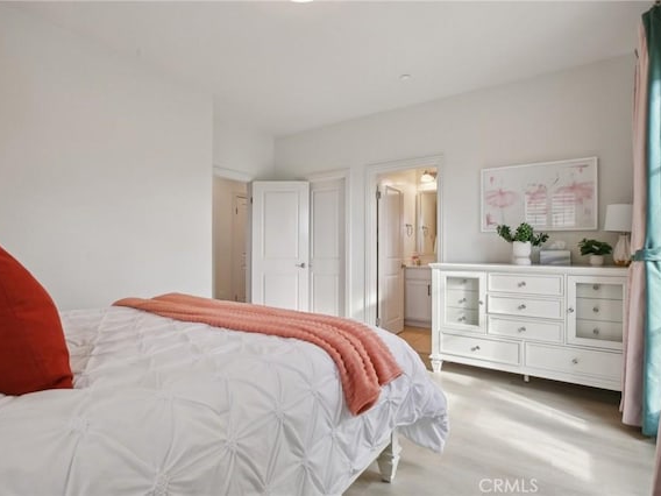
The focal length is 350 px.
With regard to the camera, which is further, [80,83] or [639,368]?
[80,83]

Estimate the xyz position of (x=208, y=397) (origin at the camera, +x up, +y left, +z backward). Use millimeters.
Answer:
(-394, 321, -926)

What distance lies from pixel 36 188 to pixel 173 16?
4.86 ft

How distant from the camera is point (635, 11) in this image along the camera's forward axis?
236 cm

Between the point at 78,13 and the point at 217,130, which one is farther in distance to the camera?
the point at 217,130

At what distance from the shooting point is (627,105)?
2874 millimetres

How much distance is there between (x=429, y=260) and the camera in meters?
5.81

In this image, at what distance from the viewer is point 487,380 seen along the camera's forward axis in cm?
306

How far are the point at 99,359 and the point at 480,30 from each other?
118 inches

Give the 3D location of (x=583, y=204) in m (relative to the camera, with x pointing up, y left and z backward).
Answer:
(0.36, -2.11, -3.02)

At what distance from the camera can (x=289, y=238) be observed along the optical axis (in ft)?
15.0

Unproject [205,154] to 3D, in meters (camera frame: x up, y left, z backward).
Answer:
(0.93, 1.25, -3.51)

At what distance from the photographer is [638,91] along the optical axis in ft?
7.85

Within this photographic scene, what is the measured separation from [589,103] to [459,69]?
3.61 ft

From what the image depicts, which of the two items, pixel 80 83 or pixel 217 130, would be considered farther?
pixel 217 130

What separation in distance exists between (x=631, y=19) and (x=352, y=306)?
3437 mm

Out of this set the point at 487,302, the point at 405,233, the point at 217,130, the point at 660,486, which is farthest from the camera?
the point at 405,233

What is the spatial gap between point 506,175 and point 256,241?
292cm

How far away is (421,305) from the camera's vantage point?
207 inches

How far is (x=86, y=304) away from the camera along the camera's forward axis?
8.47 ft

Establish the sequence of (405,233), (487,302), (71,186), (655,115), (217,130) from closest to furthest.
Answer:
(655,115)
(71,186)
(487,302)
(217,130)
(405,233)

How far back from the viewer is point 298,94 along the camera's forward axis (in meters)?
3.60

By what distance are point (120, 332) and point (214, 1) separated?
6.78 ft
